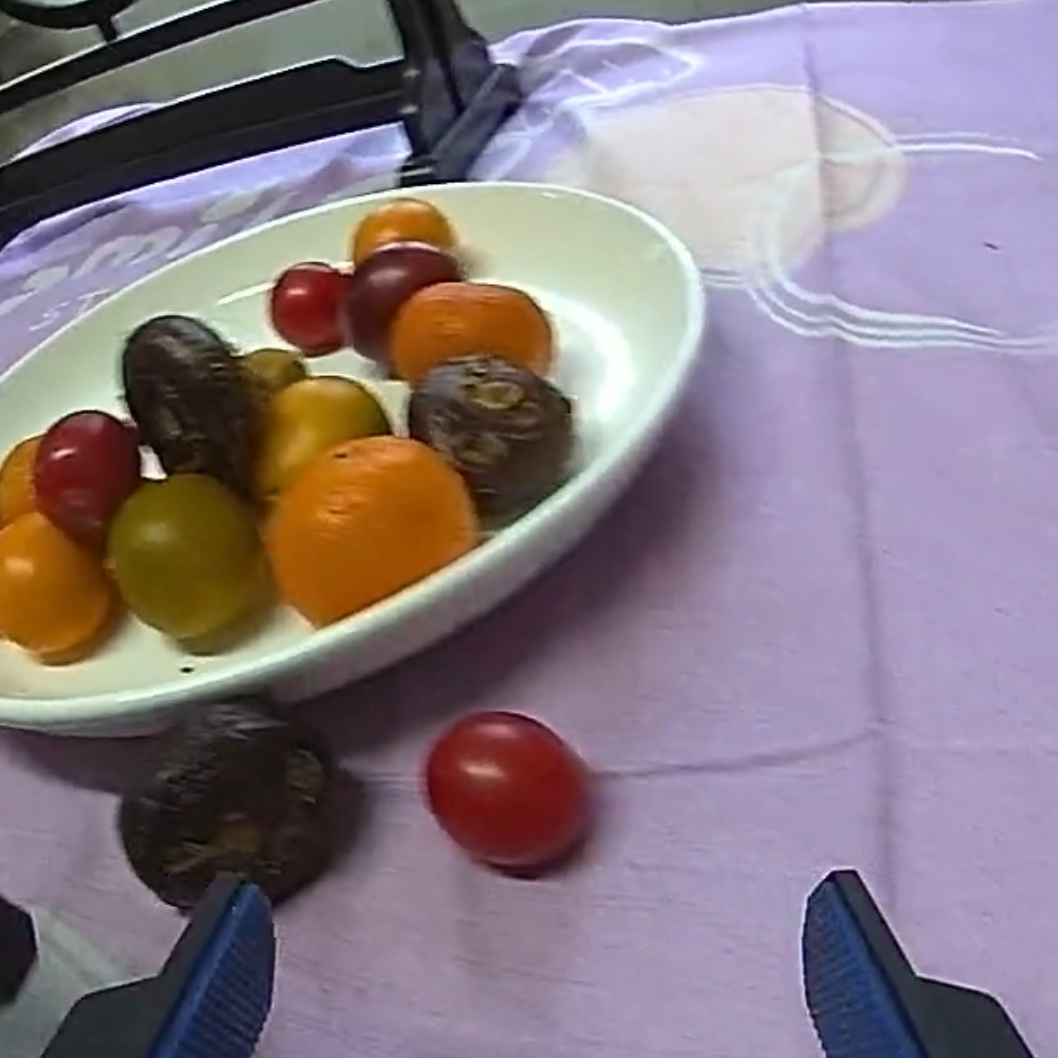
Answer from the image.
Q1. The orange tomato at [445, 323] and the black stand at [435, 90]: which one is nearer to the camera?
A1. the orange tomato

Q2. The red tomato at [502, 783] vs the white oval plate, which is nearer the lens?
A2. the red tomato

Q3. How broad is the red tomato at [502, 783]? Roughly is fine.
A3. 3cm

